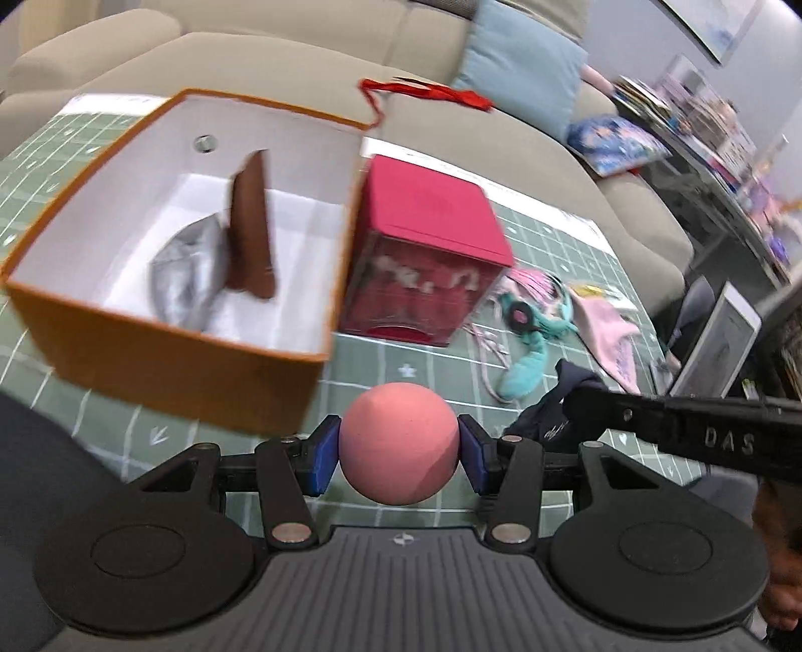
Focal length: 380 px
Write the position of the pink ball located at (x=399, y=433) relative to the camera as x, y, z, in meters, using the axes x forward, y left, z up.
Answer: (0.116, 0.001, -0.031)
